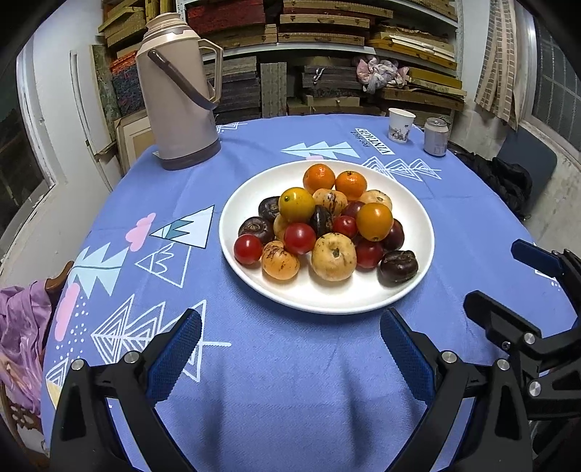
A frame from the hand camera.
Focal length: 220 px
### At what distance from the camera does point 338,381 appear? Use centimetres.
16.4 centimetres

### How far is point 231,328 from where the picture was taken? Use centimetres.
20.2 centimetres

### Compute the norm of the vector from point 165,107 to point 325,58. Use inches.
48.3 inches

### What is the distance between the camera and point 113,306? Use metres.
0.214 metres

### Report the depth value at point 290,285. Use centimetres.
22.4 centimetres

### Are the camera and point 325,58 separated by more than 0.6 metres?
yes

